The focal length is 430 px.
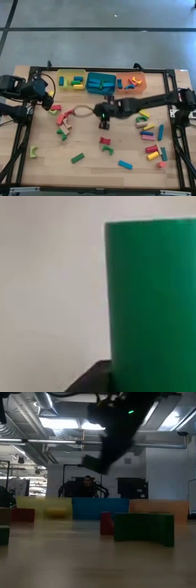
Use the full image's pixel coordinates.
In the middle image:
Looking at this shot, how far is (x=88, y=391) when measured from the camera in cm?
8.5

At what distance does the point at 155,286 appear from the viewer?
0.258ft

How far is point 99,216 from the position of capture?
0.785 ft

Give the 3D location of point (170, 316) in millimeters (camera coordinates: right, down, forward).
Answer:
(13, 4, 78)

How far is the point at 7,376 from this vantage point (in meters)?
0.212

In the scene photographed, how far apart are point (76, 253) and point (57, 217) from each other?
0.073ft

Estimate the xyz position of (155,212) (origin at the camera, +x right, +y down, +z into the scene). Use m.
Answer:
(0.034, -0.047, 0.245)

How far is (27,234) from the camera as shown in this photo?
0.231 meters

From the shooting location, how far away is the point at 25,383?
21.2 cm

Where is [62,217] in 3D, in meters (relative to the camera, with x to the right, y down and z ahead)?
(-0.019, -0.041, 0.236)

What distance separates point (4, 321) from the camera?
0.715 feet

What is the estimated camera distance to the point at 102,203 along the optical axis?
24.2cm

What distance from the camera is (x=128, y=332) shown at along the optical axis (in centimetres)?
8.3
